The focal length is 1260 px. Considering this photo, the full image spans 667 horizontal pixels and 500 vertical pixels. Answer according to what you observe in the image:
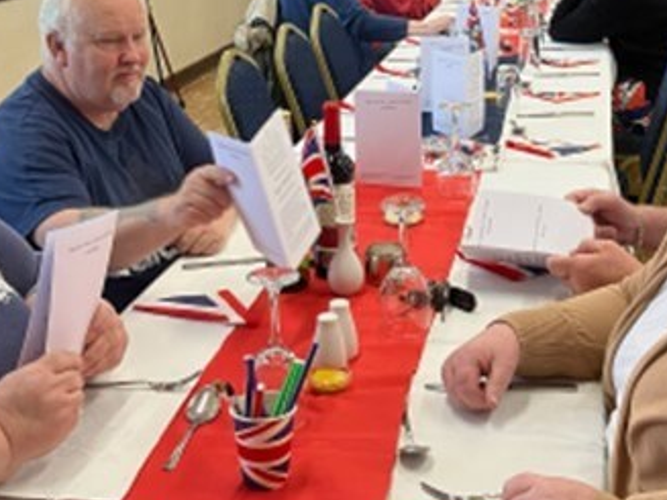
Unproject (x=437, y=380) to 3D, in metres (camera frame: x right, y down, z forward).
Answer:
(0.15, 0.19, 1.80)

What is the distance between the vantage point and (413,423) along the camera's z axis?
1.68 meters

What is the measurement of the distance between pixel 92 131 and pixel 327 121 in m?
0.63

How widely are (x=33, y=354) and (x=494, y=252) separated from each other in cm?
90

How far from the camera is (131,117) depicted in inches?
110

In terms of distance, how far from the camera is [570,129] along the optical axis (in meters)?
3.46

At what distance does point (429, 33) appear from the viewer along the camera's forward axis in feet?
16.8

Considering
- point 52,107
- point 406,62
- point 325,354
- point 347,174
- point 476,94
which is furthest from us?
point 406,62

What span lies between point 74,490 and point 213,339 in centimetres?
50

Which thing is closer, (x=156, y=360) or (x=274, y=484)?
(x=274, y=484)

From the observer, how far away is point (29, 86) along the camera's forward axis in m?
2.58

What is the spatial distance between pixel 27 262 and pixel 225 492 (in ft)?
2.48

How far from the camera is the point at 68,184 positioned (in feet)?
8.20

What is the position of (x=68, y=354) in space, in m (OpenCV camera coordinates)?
(-0.34, 0.13, 1.61)

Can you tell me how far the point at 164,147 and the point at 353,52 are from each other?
2.78 m

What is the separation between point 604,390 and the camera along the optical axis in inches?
69.1

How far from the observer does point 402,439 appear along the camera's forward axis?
1.62m

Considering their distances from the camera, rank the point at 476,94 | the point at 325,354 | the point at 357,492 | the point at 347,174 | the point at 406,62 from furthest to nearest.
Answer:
the point at 406,62, the point at 476,94, the point at 347,174, the point at 325,354, the point at 357,492

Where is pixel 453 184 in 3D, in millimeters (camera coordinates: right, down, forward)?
(277, -150, 2890)

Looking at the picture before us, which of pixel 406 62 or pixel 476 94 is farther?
pixel 406 62

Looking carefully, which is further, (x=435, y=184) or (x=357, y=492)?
(x=435, y=184)

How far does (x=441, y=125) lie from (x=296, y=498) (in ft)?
6.54

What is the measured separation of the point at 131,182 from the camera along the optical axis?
107 inches
